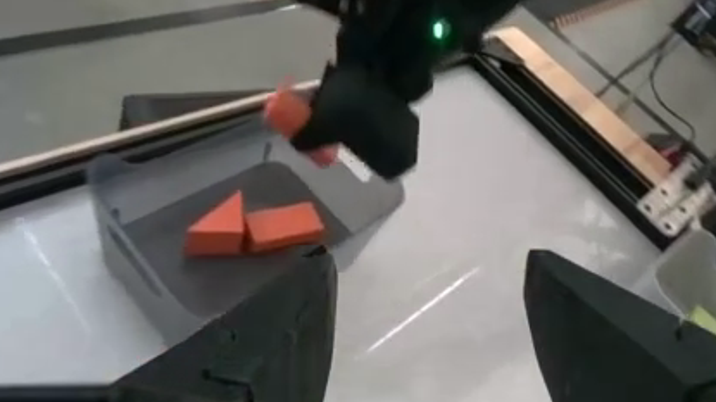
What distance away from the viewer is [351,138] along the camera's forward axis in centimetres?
29.7

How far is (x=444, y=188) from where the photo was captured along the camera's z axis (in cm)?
57.4

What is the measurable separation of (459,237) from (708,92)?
286.9cm

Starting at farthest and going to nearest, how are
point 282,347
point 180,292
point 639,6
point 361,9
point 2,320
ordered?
point 639,6, point 180,292, point 2,320, point 361,9, point 282,347

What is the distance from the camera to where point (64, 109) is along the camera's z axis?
1.552 meters

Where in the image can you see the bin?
[128,230]

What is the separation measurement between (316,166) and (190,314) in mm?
220

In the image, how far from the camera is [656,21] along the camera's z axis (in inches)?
128.09

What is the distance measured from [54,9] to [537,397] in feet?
6.156

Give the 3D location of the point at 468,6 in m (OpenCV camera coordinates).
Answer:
(0.061, -0.107, 0.299)

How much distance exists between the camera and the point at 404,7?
30.6 centimetres

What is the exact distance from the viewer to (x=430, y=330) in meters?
0.465

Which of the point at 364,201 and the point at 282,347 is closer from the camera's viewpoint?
the point at 282,347

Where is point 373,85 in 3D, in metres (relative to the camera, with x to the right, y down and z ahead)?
(0.009, -0.062, 0.298)

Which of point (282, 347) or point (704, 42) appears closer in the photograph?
point (282, 347)

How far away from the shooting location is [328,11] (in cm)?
31.8

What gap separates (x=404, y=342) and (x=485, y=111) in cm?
34.8

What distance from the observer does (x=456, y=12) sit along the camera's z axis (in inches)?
11.91
